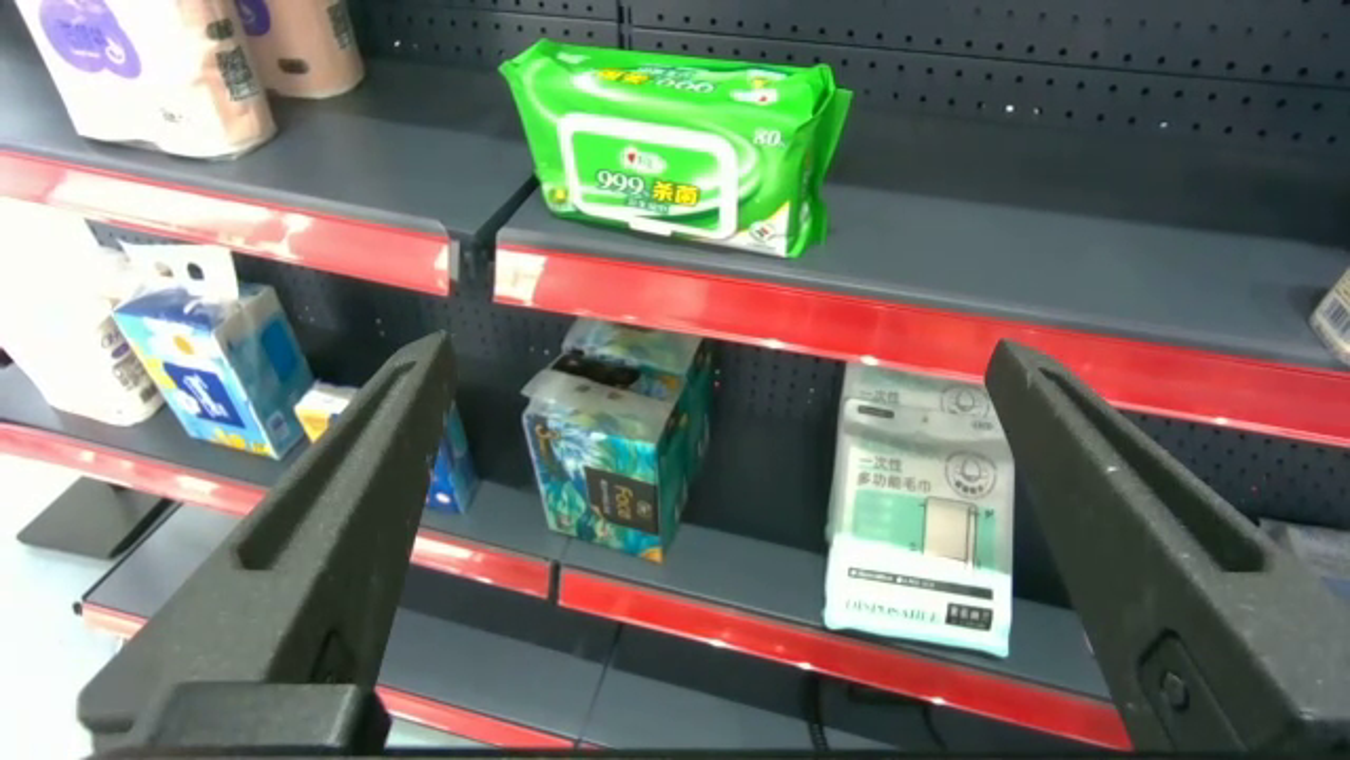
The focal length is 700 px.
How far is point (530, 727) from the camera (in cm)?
91.0
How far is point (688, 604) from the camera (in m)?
0.67
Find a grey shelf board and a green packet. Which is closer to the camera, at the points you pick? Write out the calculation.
Grey shelf board: at (1146, 239), depth ~ 46.3 cm
Green packet: at (682, 144), depth ~ 38.9 cm
Comparison: 38.9 < 46.3
Answer: green packet
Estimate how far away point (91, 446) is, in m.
0.82
